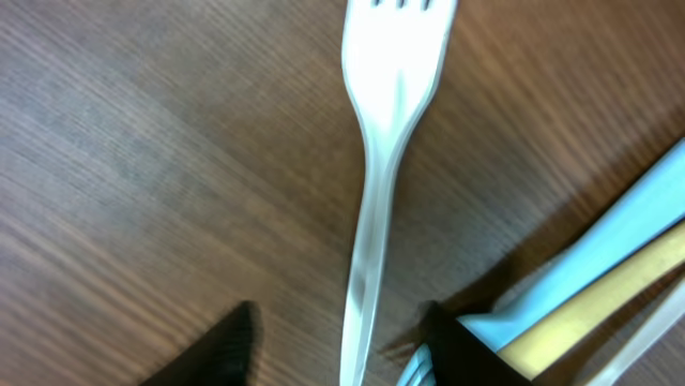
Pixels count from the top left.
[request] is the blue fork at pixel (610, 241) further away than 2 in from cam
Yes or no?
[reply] Yes.
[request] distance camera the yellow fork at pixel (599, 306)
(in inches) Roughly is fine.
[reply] Approx. 5 in.
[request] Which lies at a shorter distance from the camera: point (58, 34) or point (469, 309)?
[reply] Point (58, 34).
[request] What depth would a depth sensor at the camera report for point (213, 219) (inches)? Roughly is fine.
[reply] Approx. 4 in.
